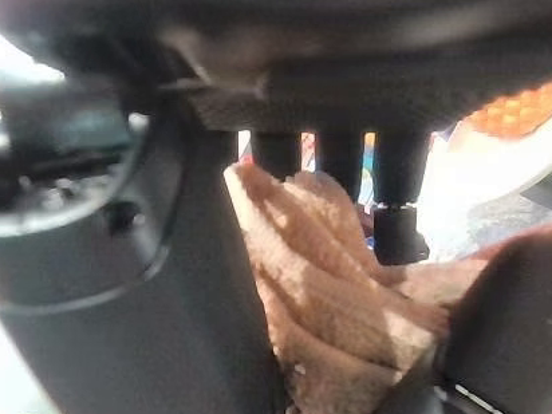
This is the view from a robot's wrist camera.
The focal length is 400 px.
Which would the camera see as farther away: the surface at column 389, row 314 or the surface at column 192, row 161? -> the surface at column 389, row 314
Please verify whether the lens is less than 3 centimetres from the surface at column 209, row 219. Write 1 for yes and 0 for no. -> 0
how far between the surface at column 240, row 87 and the surface at column 296, row 221 -> 4.6 centimetres
Is the surface at column 296, row 221 located more distant from the camera compared to the surface at column 240, row 87? Write 1 for yes and 0 for no. -> 1
